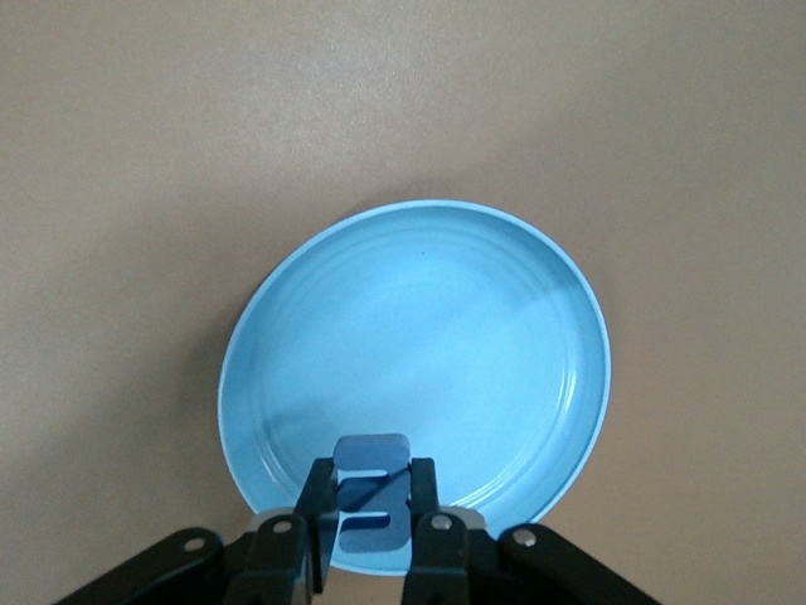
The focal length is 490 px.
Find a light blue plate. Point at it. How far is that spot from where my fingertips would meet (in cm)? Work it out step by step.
Where the fingertips would meet: at (373, 482), depth ≈ 16.4 cm
Light blue plate: at (435, 322), depth ≈ 25.2 cm
Ahead = object depth - fingertip depth = 25.2 - 16.4 = 8.8 cm
Right of the fingertips ≈ 2.6 cm
Down from the fingertips ≈ -5.1 cm
Total distance = sqrt(ahead^2 + right^2 + down^2) = sqrt(8.8^2 + 2.6^2 + (-5.1)^2) = 10.5 cm
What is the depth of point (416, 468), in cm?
15.0
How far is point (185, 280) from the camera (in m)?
0.225
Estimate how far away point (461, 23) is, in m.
0.223
